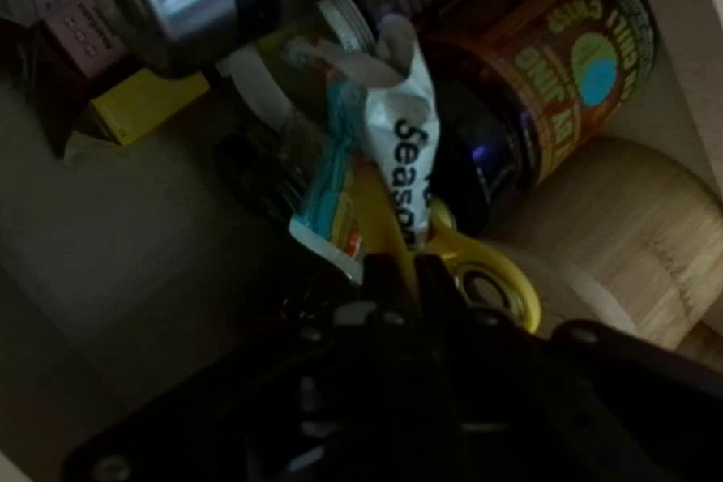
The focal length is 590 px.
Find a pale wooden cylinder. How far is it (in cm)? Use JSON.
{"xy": [618, 241], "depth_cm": 21.1}
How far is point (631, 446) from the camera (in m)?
0.081
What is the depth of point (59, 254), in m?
0.385
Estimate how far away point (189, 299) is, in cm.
42.7
